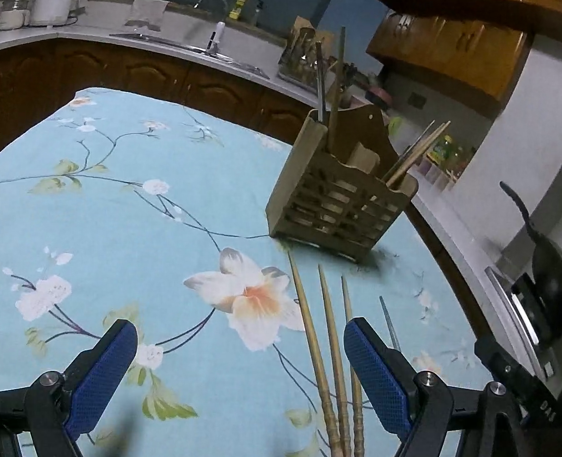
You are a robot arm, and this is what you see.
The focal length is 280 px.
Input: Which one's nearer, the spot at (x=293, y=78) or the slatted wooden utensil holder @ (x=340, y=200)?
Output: The slatted wooden utensil holder @ (x=340, y=200)
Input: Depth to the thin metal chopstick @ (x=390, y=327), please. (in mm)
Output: 304 millimetres
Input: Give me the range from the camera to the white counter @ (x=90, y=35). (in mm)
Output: 832 millimetres
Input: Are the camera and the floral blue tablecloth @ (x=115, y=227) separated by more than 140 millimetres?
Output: Yes
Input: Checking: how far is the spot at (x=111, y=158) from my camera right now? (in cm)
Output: 29.6 centimetres
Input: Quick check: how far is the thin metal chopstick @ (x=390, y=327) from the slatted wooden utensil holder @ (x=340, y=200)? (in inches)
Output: 6.3 inches
